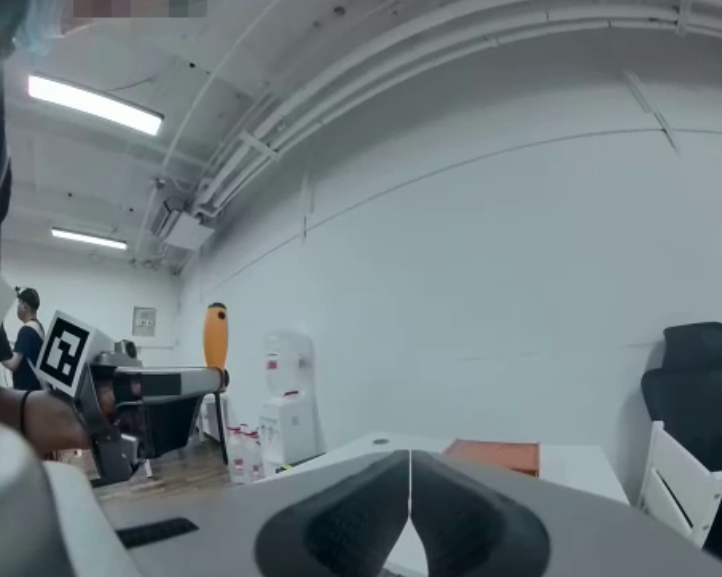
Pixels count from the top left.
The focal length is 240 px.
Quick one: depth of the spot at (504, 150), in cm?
108.7cm
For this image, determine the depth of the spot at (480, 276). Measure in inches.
41.2in
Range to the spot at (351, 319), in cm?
151.8cm
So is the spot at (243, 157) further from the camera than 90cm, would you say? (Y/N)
Y
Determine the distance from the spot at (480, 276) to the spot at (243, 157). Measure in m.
2.148m
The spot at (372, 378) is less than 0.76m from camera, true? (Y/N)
N
